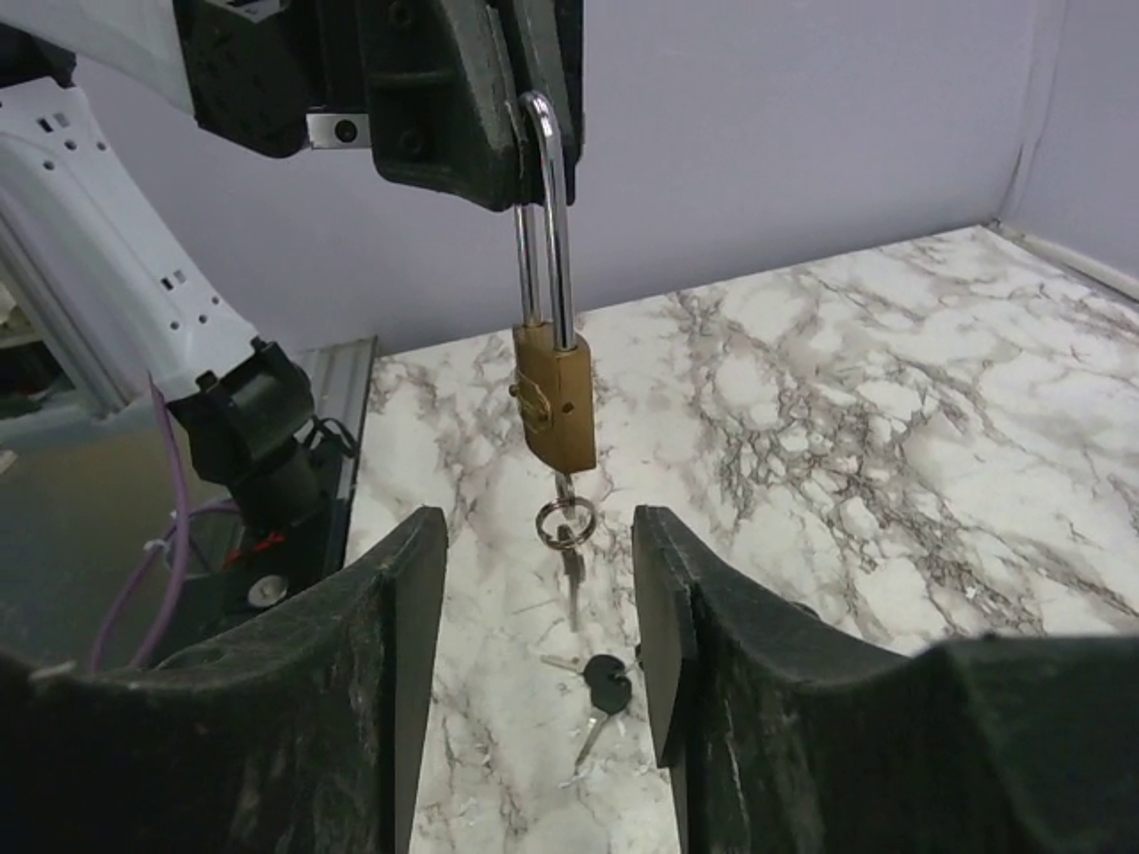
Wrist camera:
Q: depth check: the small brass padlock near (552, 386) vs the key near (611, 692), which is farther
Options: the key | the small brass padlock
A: the key
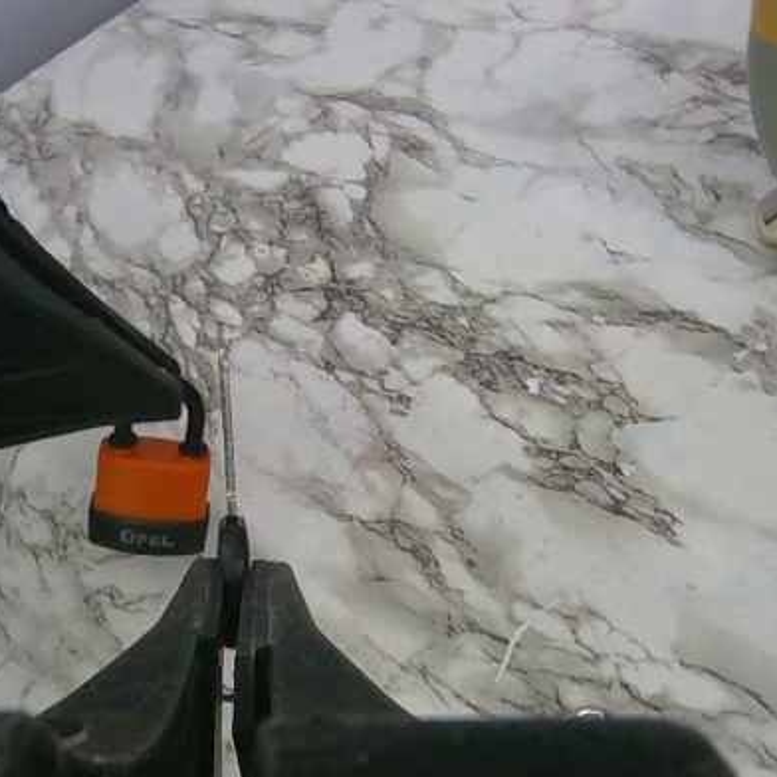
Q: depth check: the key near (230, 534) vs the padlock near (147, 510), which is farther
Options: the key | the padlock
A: the padlock
